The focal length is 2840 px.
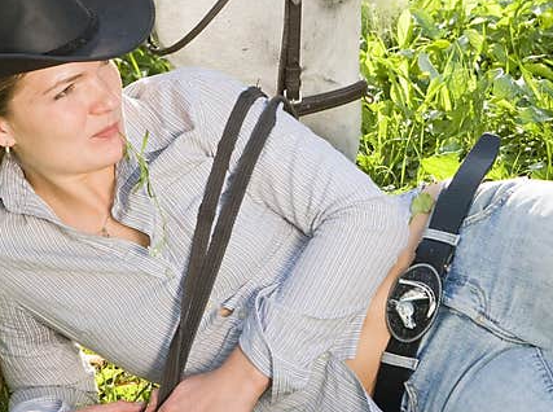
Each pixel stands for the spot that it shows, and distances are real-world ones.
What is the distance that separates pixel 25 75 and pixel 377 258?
74 cm

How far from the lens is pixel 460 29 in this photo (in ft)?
29.6

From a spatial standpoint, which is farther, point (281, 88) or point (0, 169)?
point (281, 88)

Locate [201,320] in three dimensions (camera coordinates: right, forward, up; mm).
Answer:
(-138, 5218, -210)

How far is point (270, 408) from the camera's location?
546 centimetres

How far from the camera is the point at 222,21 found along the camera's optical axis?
6.55 meters

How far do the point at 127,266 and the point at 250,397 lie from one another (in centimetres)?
33

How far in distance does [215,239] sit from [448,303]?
17.6 inches

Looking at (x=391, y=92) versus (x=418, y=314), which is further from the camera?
(x=391, y=92)

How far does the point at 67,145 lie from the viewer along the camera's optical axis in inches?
195

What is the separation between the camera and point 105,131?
498 cm

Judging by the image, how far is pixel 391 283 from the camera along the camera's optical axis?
525cm

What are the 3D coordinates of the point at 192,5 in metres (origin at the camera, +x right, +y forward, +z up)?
(-0.19, 6.49, 0.46)

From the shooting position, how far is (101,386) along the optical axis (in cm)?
643

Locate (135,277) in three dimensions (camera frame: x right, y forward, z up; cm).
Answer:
(-26, 518, -13)

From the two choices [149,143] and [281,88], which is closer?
[149,143]

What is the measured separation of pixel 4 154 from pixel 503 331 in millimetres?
975

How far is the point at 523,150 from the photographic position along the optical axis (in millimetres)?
7988

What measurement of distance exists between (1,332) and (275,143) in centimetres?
64

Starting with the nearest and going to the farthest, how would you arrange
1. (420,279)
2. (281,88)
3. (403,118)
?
1. (420,279)
2. (281,88)
3. (403,118)

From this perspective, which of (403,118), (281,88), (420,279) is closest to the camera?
(420,279)

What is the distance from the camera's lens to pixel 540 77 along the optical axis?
8.65 metres

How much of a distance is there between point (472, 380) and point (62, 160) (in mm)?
838
